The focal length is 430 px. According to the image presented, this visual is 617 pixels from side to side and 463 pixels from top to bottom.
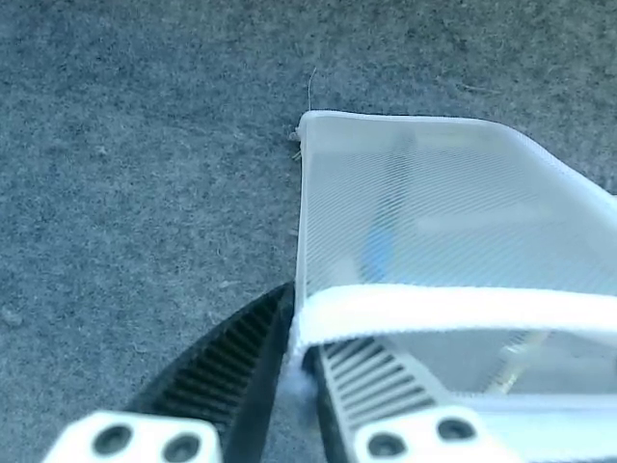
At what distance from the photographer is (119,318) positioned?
283mm

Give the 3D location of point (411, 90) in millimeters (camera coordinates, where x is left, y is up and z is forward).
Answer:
(-65, 90, 280)

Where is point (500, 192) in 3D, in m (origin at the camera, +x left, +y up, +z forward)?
(-0.119, 0.023, 0.272)

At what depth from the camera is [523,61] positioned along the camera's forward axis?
0.28 m

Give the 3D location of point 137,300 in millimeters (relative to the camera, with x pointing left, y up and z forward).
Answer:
(112, -46, 283)

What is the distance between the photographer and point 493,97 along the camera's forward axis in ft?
0.92

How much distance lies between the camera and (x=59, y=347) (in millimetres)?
283

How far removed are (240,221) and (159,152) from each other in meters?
0.07

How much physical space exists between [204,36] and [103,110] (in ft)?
0.27

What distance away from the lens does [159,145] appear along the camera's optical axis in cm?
28.3

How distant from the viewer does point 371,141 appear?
26.8 centimetres

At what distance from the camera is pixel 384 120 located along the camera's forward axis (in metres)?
0.28

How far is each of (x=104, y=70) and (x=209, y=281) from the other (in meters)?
0.15

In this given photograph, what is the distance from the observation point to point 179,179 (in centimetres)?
28.3

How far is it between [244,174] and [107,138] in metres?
0.09

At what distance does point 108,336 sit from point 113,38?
19.3 cm

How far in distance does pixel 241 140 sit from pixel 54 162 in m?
0.12

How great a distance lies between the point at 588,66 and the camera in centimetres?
28.1
